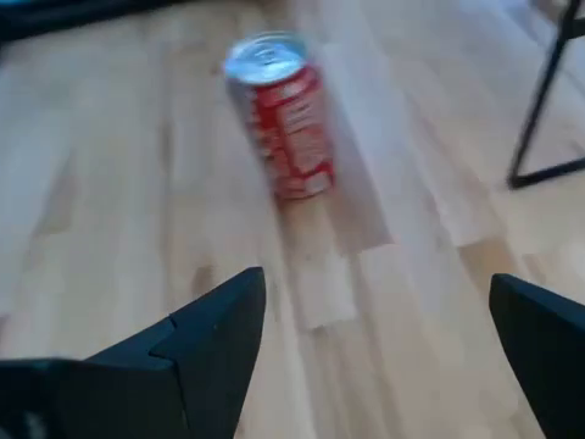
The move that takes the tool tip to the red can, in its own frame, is 5.1 cm to the left, 2.8 cm up and 17.3 cm forward.
